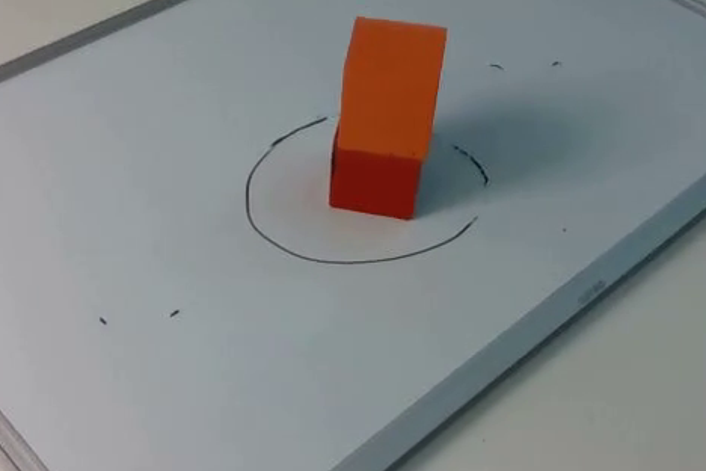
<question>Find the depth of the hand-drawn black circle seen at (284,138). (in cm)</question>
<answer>~58.3cm.</answer>
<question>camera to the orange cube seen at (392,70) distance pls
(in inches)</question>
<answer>~18.9in.</answer>
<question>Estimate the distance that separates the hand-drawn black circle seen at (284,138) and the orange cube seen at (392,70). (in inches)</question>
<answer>~4.8in.</answer>
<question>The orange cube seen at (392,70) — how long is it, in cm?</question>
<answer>~10.7cm.</answer>
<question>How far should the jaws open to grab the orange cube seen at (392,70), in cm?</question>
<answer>~4.8cm.</answer>
